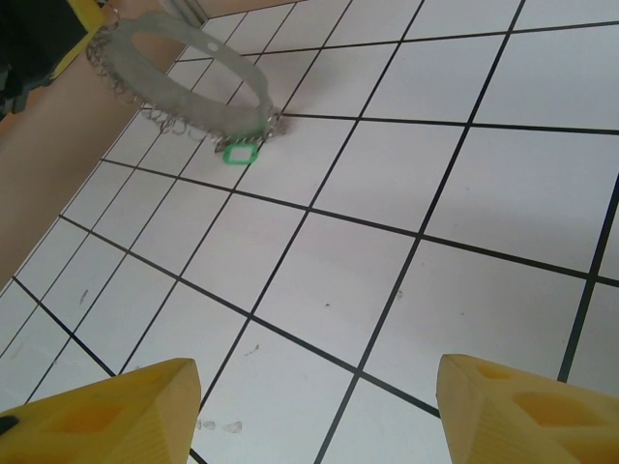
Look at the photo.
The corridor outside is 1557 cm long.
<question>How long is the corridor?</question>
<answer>1557 cm</answer>
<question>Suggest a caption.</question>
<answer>Yellow gripper fingers over white tiles, with a curved grey object at the upper left.</answer>
<question>Verify: the point @ column 239, row 154 has smaller depth from the camera than the surface at column 459, row 392. (yes/no)</question>
<answer>No</answer>
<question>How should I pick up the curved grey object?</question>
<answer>Grip it gently by its band, taking care not to snag the wiry loops along its edge.</answer>
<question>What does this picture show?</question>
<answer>A white tiled surface with dark grout lines, seen between two yellow gripper fingers, with a blurry curved grey object with wiry edges and a small green piece near the top left.</answer>
